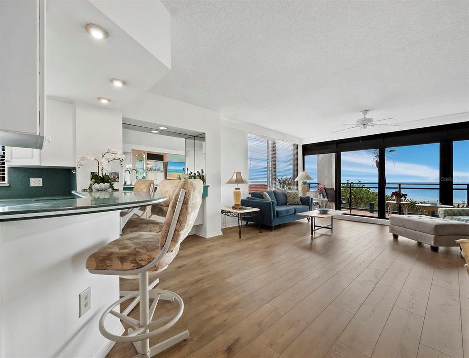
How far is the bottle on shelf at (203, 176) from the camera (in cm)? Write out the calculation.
Endpoints: (201, 169), (204, 184)
Actual span: about 31.5 cm
Span in pixels = sqrt((204 - 201)^2 + (184 - 169)^2) = 15 px
Focal length: about 210 px
Distance = focal length * actual span / span in pixels = 210 * 31.5 / 15 = 441.0 cm
